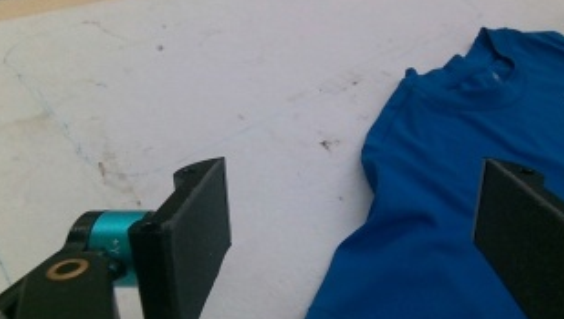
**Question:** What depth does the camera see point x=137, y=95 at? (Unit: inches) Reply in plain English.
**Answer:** Point x=137, y=95 lies at roughly 10.7 inches from the camera.

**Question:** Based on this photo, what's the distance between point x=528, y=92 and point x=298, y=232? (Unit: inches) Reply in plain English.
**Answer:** The 3D distance between point x=528, y=92 and point x=298, y=232 comes to 9.3 inches.

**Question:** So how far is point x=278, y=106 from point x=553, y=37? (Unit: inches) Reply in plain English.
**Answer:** The real-world distance between point x=278, y=106 and point x=553, y=37 is approximately 11.1 inches.

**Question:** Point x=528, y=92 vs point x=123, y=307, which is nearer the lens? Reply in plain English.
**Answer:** Of the two, point x=528, y=92 and point x=123, y=307, the one nearest the camera is point x=123, y=307.

